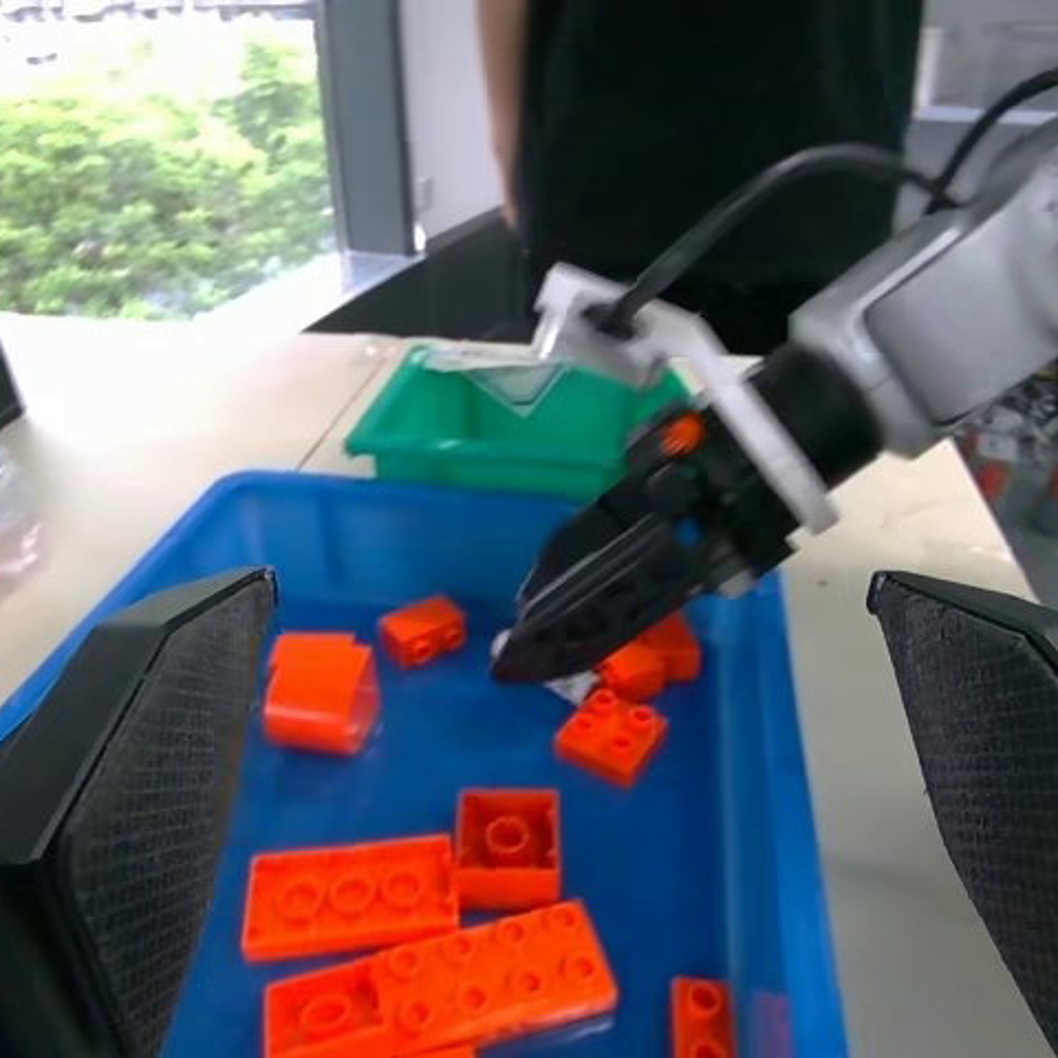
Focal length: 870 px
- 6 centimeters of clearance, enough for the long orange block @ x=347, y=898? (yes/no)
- yes
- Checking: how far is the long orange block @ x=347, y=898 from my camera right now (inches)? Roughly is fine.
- 9 inches
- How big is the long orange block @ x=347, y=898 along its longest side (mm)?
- 57 millimeters
